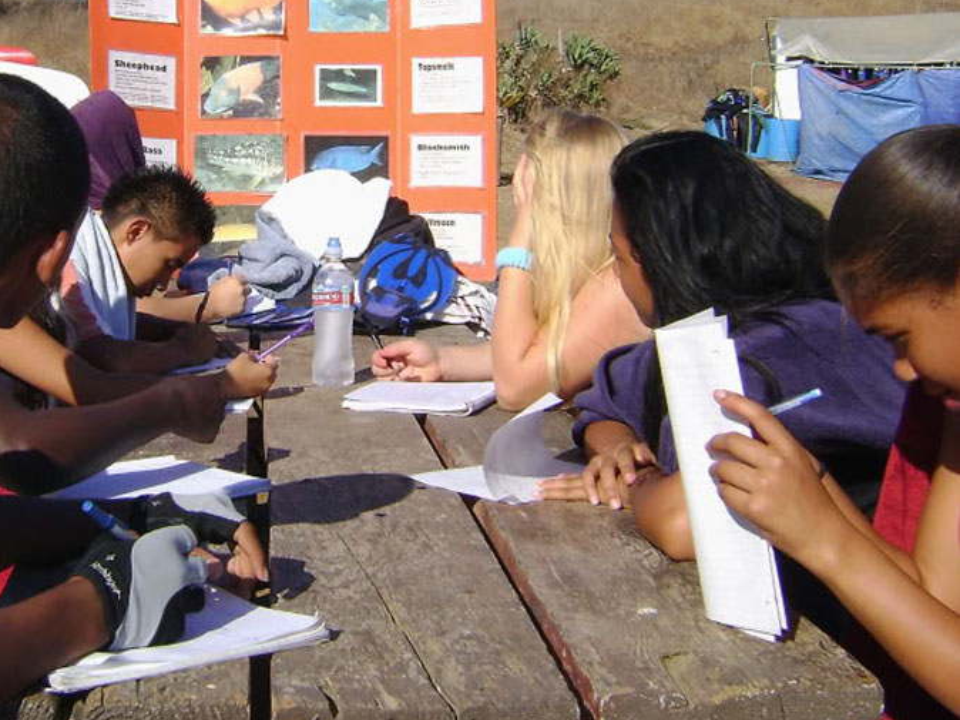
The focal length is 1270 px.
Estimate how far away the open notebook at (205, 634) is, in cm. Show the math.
Edges: (46, 682), (326, 627)
Real size ≈ 35.4 cm
Size in the image = √((326 − 46)² + (682 − 627)²) = 285 px
Distance from the camera = focal length × real size / size in the image = 1270 × 35.4 / 285 = 157.7 cm
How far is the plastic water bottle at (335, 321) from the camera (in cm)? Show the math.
Edges: (333, 237), (332, 387)
Real size ≈ 39.8 cm
Size in the image = √((333 − 332)² + (387 − 237)²) = 150 px
Distance from the camera = focal length × real size / size in the image = 1270 × 39.8 / 150 = 337.0 cm
